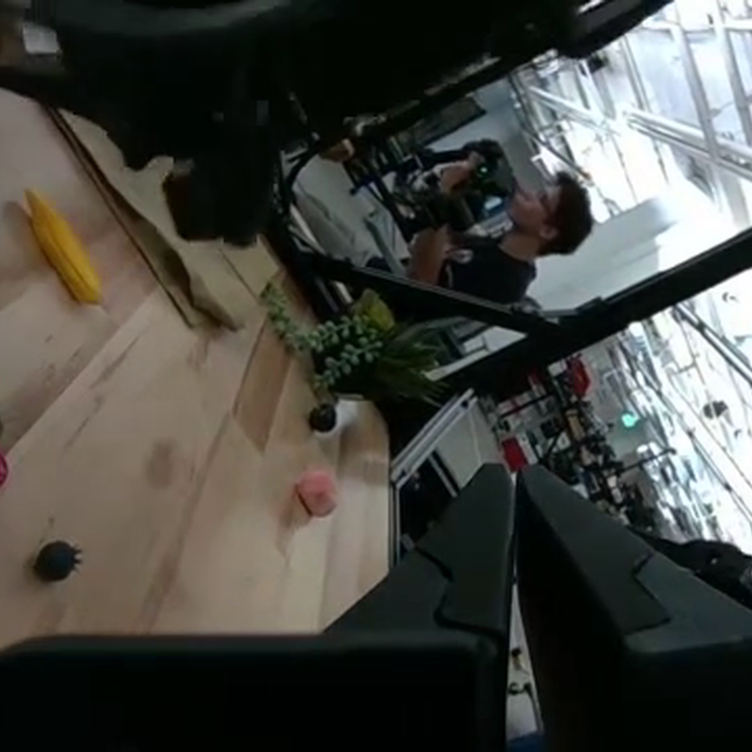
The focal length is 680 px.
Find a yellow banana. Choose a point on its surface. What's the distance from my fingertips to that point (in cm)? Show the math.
Where the fingertips would meet: pixel (523, 500), depth ~ 11.0 cm
Yellow banana: pixel (55, 237), depth ~ 35.4 cm
Forward = object depth - fingertip depth = 35.4 - 11.0 = 24.4 cm
Right of the fingertips ~ -22.4 cm
Down from the fingertips ~ -9.5 cm
Total distance = sqrt(forward**2 + right**2 + down**2) = sqrt(24.4**2 + (-22.4)**2 + (-9.5)**2) = 34.5 cm
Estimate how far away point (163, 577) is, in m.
0.33
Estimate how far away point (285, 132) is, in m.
0.26
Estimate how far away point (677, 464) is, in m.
4.54
